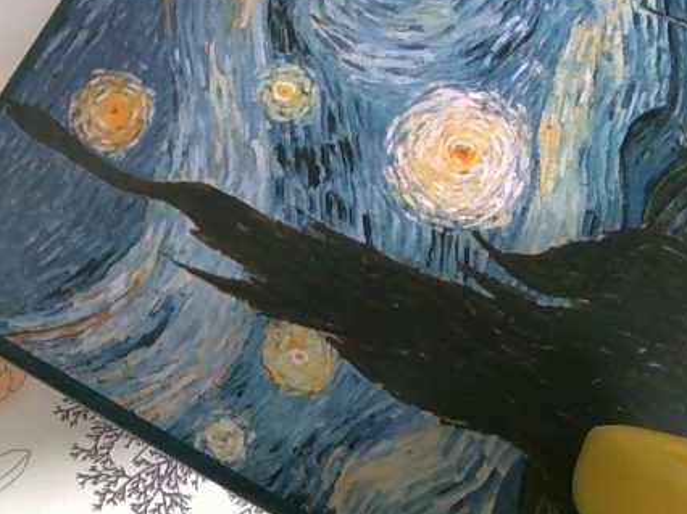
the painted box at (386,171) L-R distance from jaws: Right: 1.7 cm.
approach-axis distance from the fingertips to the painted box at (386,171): 2.2 cm.
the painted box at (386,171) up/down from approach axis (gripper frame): Up: 3.9 cm.
